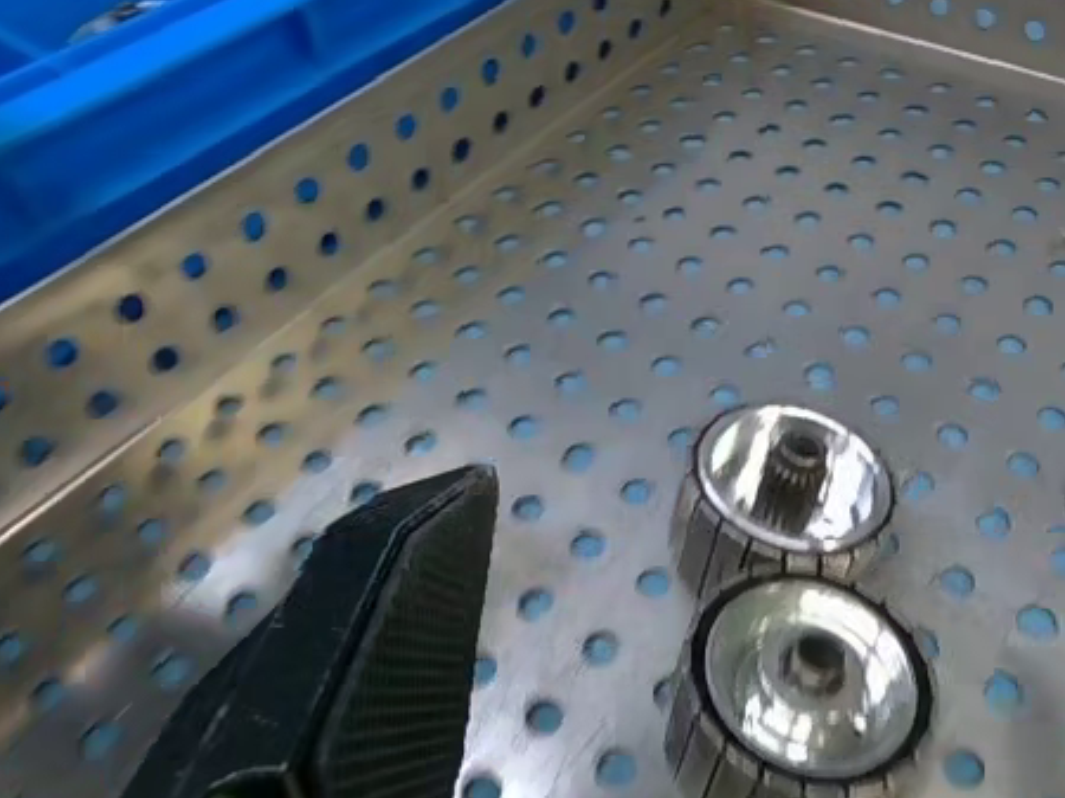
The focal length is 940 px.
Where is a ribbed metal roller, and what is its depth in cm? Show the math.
Location: (803, 690)
Opposite edges: (674, 698), (922, 748)
Apparent size = √((922 − 674)² + (748 − 698)²) = 253 px
Actual size ≈ 3.7 cm
Depth = focal length × actual size / apparent size = 940 × 3.7 / 253 = 13.7 cm
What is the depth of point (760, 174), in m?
0.250
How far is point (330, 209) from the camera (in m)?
0.218
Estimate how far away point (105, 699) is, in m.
0.163
